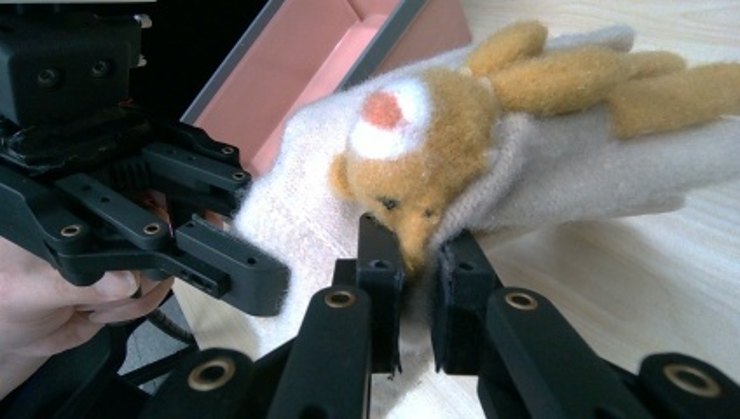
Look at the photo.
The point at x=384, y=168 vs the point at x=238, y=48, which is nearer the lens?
Of the point at x=238, y=48 and the point at x=384, y=168, the one nearer the lens is the point at x=384, y=168.

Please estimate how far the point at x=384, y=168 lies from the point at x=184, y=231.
The straight-line distance between the point at x=384, y=168 and the point at x=184, y=231 is 76 millimeters.

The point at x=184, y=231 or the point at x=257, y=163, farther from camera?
Of the point at x=184, y=231 and the point at x=257, y=163, the one with the larger depth is the point at x=257, y=163.

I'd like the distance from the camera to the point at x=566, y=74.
As far as I can tell, the point at x=566, y=74 is 90 millimeters from the camera.

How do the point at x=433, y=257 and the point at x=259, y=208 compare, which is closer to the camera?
Checking the point at x=433, y=257 against the point at x=259, y=208, the one with less depth is the point at x=433, y=257.

